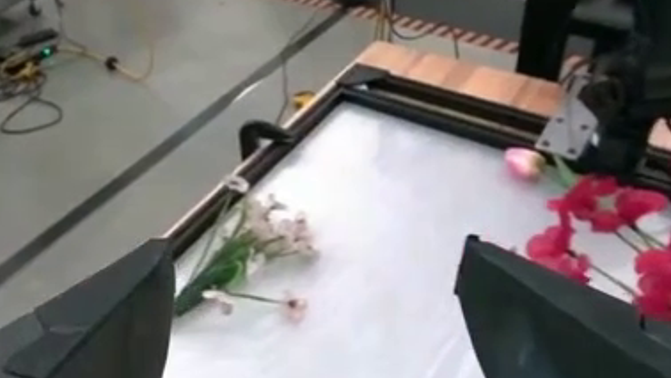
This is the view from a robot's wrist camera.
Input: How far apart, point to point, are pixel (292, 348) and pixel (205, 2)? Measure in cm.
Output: Just about 288.1 cm.
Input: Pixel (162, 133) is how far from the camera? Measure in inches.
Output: Maybe 88.8 in.
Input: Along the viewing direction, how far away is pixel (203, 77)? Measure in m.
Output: I'd say 2.543 m.
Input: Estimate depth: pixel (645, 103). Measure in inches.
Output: The depth is 24.6 in.
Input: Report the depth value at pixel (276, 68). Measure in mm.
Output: I'd estimate 2548 mm.
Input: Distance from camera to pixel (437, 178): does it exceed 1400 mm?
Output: no
